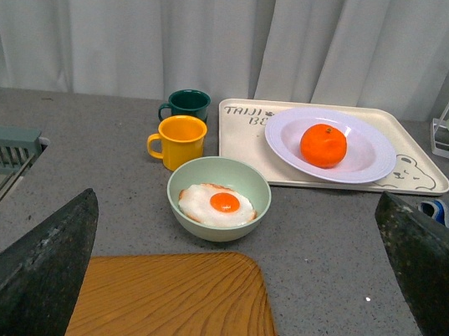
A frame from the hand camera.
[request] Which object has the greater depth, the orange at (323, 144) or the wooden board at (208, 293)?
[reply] The orange.
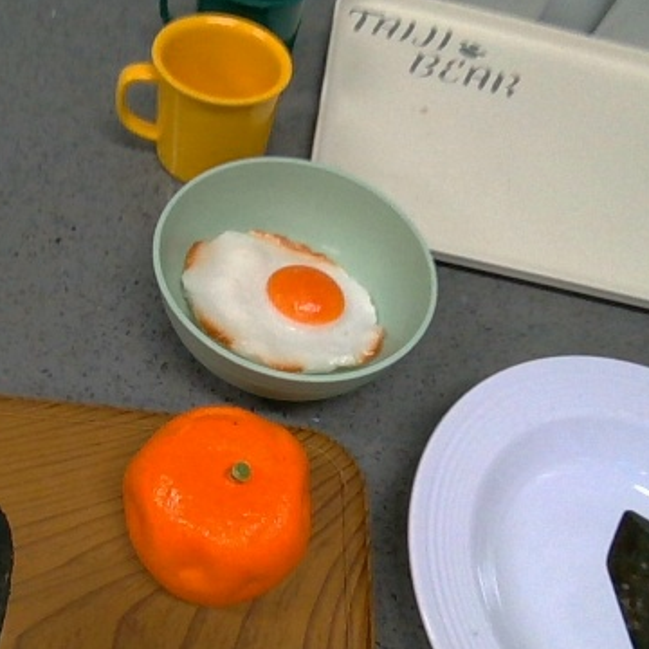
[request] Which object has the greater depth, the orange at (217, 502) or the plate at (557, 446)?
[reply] The plate.
